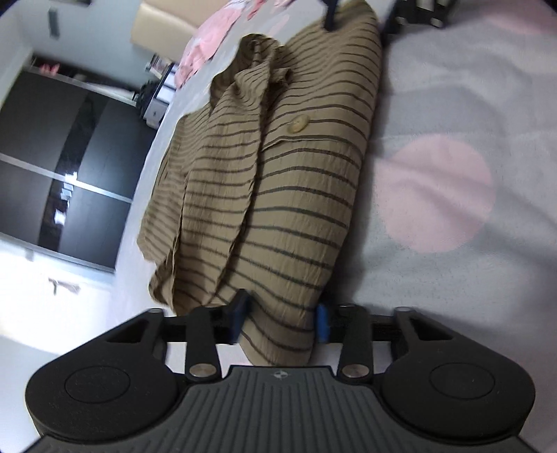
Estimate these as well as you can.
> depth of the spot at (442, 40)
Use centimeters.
12.3 centimeters.
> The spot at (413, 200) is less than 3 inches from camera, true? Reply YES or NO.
NO.
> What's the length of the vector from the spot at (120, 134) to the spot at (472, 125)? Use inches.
101.2 inches.
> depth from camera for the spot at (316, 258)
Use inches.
5.1 inches.
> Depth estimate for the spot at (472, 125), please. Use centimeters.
10.2 centimeters.
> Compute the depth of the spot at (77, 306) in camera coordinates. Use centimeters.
177.9 centimeters.
